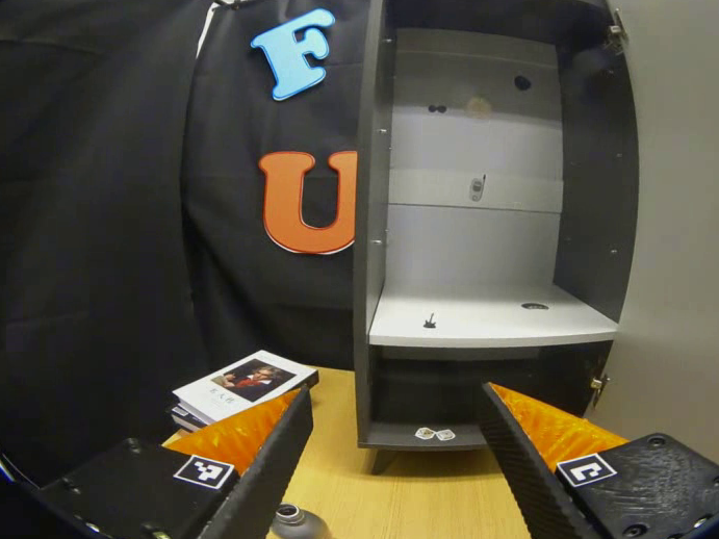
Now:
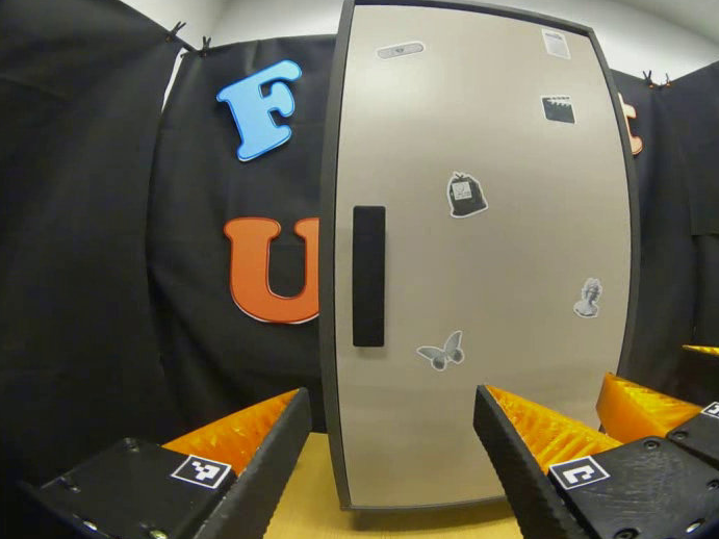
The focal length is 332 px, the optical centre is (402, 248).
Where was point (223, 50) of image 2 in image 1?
[255, 2]
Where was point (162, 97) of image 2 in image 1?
[196, 47]
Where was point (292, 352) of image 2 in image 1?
[324, 283]
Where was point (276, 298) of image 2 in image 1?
[308, 228]
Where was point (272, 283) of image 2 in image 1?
[305, 214]
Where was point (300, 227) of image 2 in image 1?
[334, 160]
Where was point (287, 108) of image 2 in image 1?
[321, 51]
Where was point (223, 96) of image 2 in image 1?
[257, 42]
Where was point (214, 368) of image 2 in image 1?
[244, 303]
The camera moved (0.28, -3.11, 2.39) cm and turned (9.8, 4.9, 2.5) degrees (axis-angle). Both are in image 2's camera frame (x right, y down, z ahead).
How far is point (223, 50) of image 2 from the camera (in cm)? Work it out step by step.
Match in image 1: (255, 2)
Lens distortion: too large to triangulate
Depth by eye: about 77.0 cm
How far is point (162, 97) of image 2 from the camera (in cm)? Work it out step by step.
Match in image 1: (196, 47)
Lens distortion: too large to triangulate
Depth by eye: about 67.8 cm
